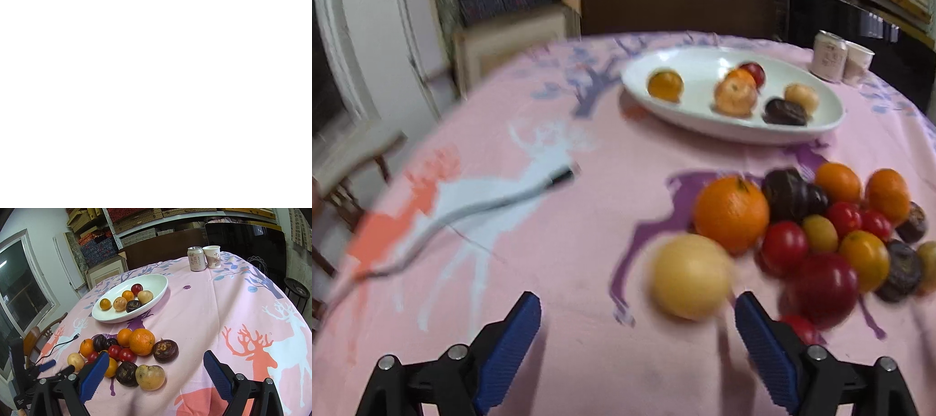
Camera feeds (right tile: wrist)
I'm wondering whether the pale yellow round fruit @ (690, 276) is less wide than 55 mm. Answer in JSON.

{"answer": true}

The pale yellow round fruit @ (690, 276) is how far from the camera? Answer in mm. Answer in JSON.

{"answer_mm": 121}

